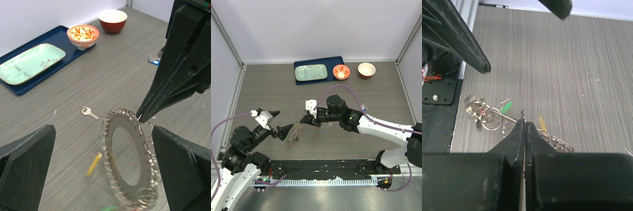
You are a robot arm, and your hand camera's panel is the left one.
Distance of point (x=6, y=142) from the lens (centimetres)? 41.7
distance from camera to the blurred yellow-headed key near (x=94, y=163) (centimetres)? 38.2
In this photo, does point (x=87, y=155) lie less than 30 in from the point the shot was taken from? yes
